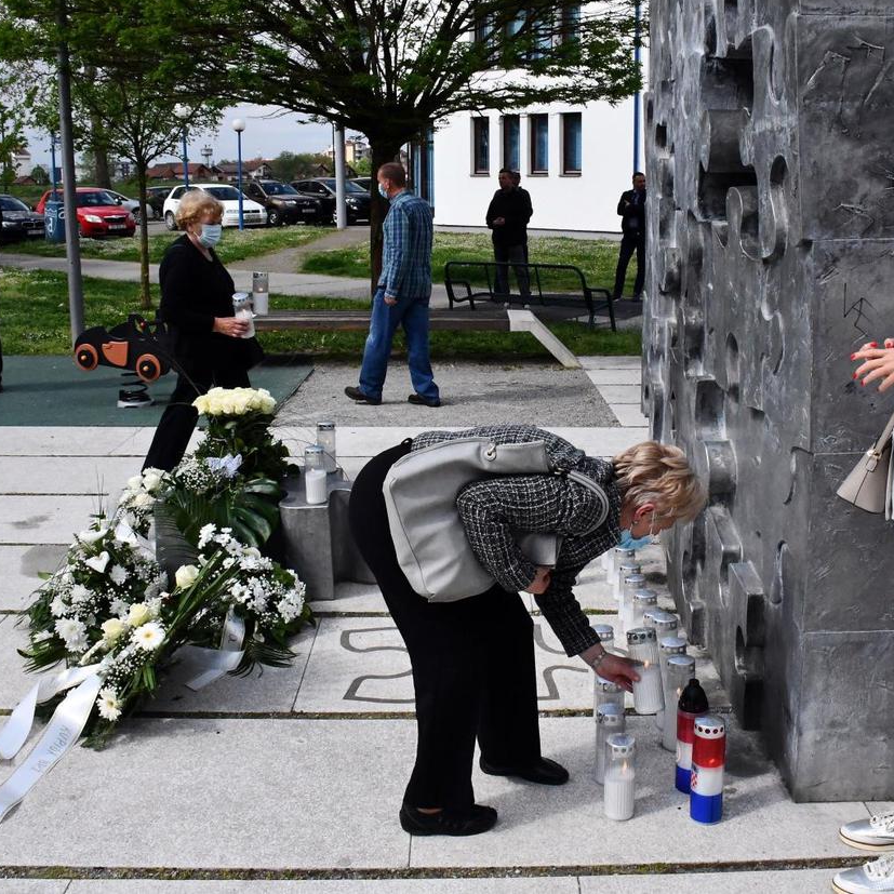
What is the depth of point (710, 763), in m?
4.043
